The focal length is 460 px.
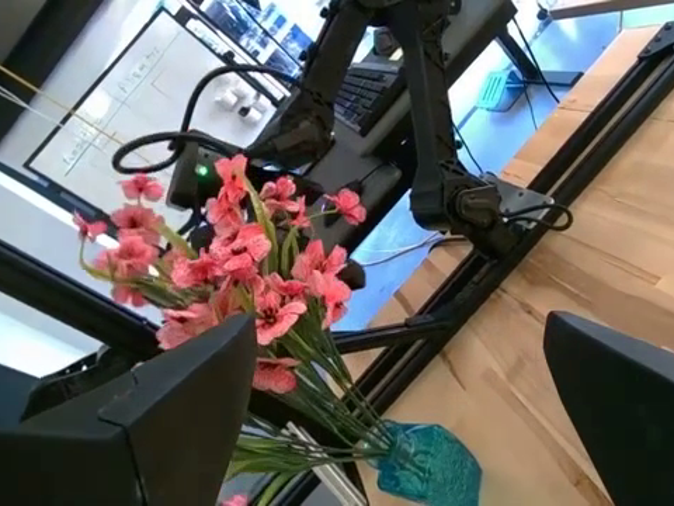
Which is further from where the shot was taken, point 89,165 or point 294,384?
point 89,165

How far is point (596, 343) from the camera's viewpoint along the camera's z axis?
0.084 meters

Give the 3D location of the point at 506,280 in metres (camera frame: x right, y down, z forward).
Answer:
(0.229, 0.037, 0.603)

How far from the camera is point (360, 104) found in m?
1.027

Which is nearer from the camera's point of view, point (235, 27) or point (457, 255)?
point (457, 255)

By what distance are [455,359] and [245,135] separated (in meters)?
2.702

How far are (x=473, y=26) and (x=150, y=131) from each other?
2.391 metres

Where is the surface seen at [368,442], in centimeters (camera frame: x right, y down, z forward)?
(2.8, 16.2, 38.8)

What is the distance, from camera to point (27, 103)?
3.023 m

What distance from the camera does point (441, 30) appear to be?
0.551 metres

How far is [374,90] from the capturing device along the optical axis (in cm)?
99.1

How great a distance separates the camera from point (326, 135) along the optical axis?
47.3 cm

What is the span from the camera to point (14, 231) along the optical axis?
2.976m

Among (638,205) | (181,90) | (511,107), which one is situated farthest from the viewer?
(181,90)

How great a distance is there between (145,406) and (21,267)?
0.496m

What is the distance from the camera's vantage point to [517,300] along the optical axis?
568 mm

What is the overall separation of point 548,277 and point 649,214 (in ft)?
0.428
